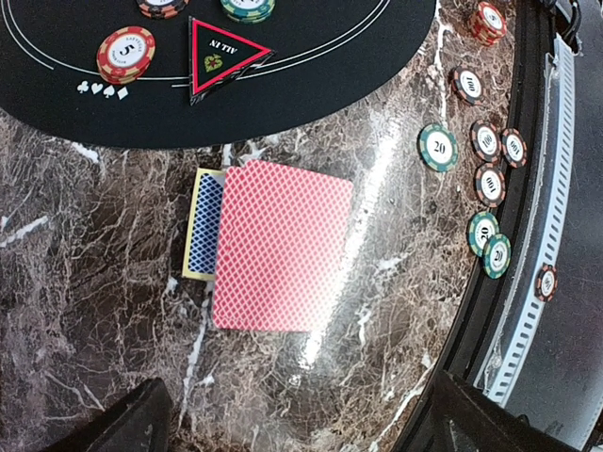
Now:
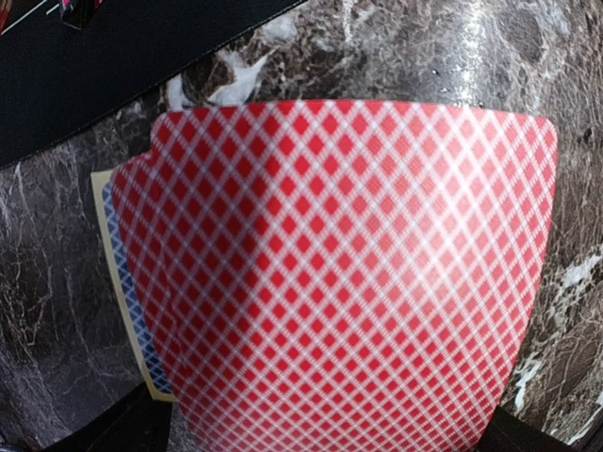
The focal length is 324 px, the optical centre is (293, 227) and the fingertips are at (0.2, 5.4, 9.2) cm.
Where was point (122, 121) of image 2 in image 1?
[199, 153]
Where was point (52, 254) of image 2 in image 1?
[131, 202]
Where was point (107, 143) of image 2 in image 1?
[189, 160]
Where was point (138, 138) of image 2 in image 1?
[205, 163]
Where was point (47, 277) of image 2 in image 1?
[120, 214]
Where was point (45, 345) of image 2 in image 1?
[90, 258]
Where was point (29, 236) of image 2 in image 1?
[118, 189]
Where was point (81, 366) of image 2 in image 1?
[114, 275]
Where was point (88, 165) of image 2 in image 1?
[175, 166]
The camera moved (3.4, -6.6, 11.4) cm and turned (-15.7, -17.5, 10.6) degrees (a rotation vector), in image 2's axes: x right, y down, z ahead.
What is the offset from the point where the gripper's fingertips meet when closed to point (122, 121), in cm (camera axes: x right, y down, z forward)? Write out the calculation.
Same point in image 1: (199, 153)
Lens distortion: too large to triangulate
Depth by eye ≈ 7.8 cm
Right of the camera ≈ -4.7 cm
Down from the camera ≈ -2.9 cm
Offset = (right, down, depth) - fingertips = (-4.7, -2.9, 7.8) - (0.2, 5.4, 9.2) = (-4.9, -8.3, -1.4) cm
Between the fingers? no
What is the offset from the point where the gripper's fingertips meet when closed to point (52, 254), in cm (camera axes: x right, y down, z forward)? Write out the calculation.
Same point in image 1: (131, 202)
Lens distortion: too large to triangulate
Depth by eye ≈ 9.1 cm
Right of the camera ≈ -8.4 cm
Down from the camera ≈ 1.0 cm
Offset = (right, down, depth) - fingertips = (-8.4, 1.0, 9.1) - (0.2, 5.4, 9.2) = (-8.6, -4.4, -0.1) cm
Between the fingers? no
